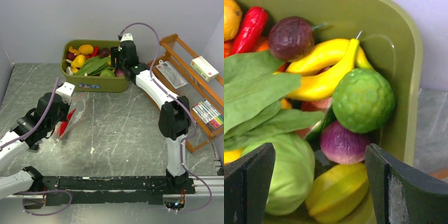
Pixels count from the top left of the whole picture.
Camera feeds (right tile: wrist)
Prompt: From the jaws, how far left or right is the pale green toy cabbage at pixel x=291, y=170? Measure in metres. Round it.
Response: 0.03 metres to the left

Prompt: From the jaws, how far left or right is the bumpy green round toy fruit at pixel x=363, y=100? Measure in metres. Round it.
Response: 0.04 metres to the right

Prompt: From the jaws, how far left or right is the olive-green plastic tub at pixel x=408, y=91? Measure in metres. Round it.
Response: 0.08 metres to the right

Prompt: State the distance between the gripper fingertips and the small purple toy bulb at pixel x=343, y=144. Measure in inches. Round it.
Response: 5 inches

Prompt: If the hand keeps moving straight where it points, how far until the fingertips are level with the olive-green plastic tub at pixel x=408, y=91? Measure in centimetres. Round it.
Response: 8 centimetres

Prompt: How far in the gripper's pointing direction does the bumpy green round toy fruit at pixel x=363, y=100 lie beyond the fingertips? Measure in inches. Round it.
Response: 3 inches

